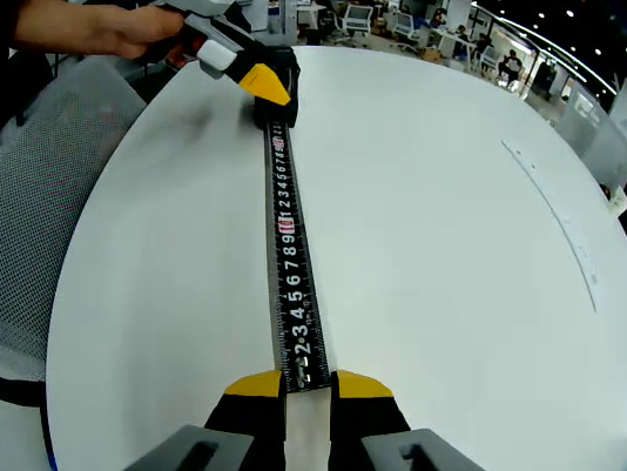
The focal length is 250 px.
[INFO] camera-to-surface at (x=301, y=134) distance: 10 inches
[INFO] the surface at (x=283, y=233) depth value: 6 inches
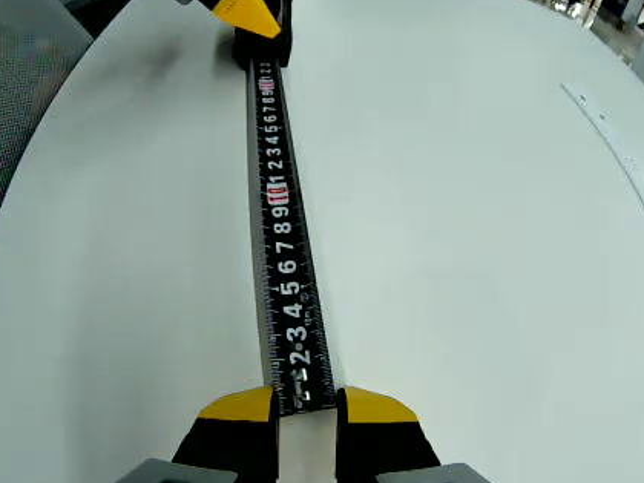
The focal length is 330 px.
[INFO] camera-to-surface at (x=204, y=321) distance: 6 inches
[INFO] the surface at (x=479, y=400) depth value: 5 inches
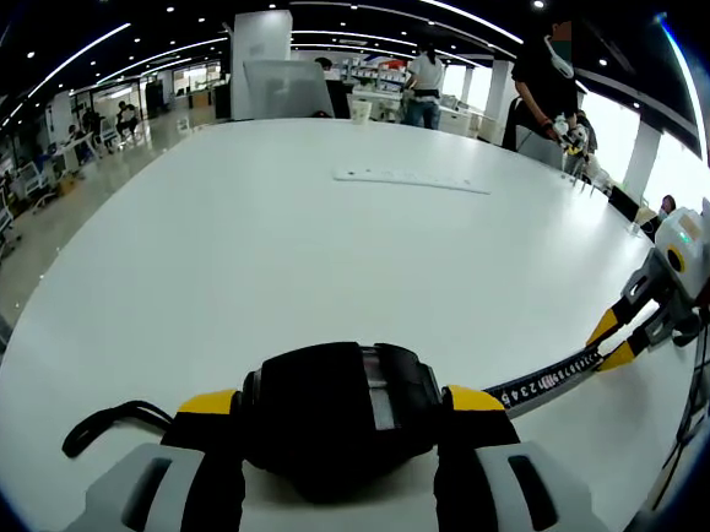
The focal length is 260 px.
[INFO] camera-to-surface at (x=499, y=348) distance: 8 inches
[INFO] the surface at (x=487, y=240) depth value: 13 inches
